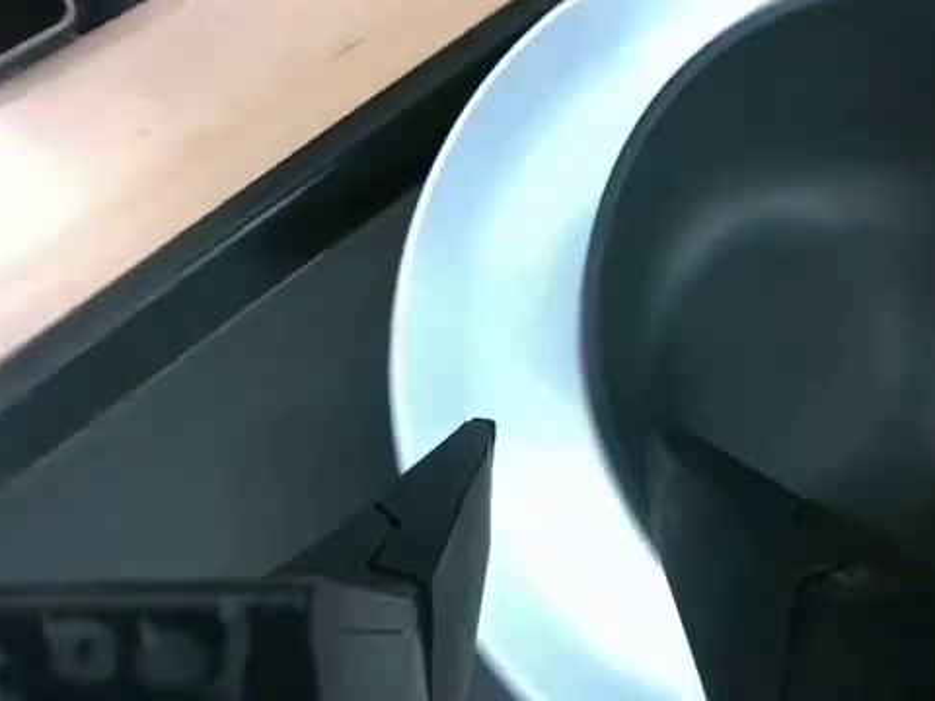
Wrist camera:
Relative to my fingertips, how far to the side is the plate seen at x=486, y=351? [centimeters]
2.2 centimeters to the left
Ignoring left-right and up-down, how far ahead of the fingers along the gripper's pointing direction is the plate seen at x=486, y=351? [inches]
2.8 inches
